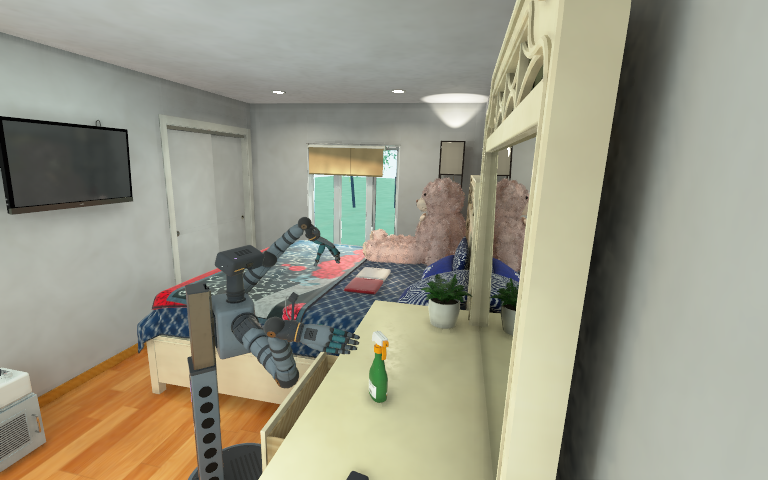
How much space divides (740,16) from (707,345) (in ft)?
0.828

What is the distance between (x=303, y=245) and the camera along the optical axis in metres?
3.958

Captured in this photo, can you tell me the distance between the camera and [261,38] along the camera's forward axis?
205.6 cm

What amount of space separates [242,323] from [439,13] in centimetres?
160.7

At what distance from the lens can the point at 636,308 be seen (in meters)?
0.389

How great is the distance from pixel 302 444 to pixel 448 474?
392 mm

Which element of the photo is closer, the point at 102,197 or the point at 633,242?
the point at 633,242

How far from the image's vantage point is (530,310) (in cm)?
40.9

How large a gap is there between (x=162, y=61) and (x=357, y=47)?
1551 mm

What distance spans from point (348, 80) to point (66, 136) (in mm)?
2050

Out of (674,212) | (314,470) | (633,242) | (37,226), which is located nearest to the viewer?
(674,212)

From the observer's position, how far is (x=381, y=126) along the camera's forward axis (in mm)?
4214

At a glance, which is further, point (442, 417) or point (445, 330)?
point (445, 330)

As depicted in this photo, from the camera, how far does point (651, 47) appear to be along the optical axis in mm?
400

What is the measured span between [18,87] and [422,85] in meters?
2.797

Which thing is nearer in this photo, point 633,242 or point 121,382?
point 633,242

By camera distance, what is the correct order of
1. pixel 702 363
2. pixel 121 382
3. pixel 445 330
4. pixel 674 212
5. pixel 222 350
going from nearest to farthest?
pixel 702 363, pixel 674 212, pixel 222 350, pixel 445 330, pixel 121 382

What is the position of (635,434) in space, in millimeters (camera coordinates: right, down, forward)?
(263, 203, 372)

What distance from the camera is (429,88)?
327.7 cm

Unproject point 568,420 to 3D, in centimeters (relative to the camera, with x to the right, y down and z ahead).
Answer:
(29.8, 29.2, 57.5)

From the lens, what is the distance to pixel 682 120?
33.2cm

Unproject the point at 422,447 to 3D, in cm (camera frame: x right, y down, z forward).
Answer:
(10.5, 56.5, 97.0)

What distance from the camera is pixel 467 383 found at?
1.260 m
